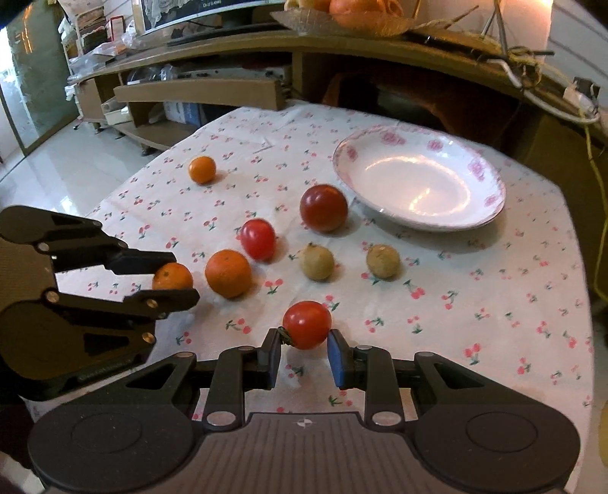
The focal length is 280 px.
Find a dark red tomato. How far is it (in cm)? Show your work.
Position in the image: (323, 208)
Endpoints: (299, 208), (348, 208)
Apparent size = 348 − 299 = 49 px
True size ≈ 4.1 cm
Depth = focal length × true size / apparent size = 280 × 4.1 / 49 = 23.4 cm
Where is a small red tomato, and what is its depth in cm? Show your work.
Position in the image: (307, 328)
Endpoints: (288, 335), (329, 312)
Apparent size = √((329 − 288)² + (335 − 312)²) = 47 px
True size ≈ 2.4 cm
Depth = focal length × true size / apparent size = 280 × 2.4 / 47 = 14.3 cm
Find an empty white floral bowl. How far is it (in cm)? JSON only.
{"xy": [420, 183], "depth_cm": 27.3}
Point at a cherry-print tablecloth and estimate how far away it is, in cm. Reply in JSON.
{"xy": [474, 304], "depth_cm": 18.9}
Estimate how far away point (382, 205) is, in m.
0.254
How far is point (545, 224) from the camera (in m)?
0.238
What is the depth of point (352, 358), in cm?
10.1
